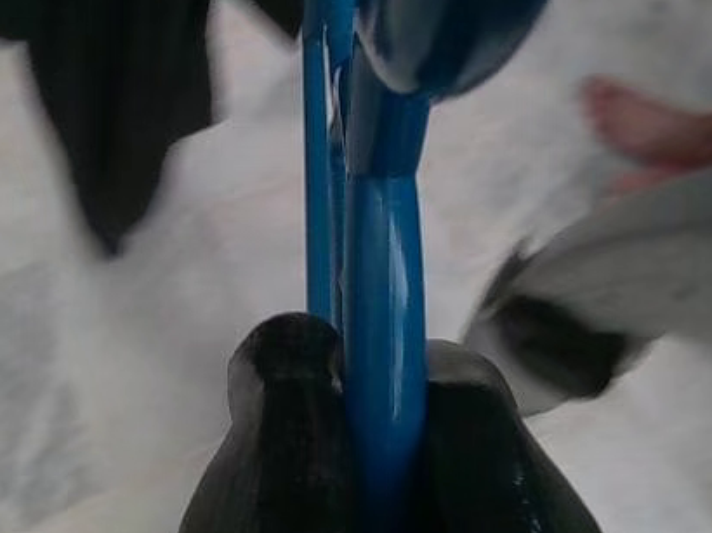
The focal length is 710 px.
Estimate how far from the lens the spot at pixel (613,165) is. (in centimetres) 97.5
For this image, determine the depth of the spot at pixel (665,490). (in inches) 33.8
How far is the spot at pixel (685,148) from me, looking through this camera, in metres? 0.946
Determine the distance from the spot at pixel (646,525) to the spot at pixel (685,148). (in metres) 0.476
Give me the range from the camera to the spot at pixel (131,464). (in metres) 0.680
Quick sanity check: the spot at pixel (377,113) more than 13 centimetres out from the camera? Nope.
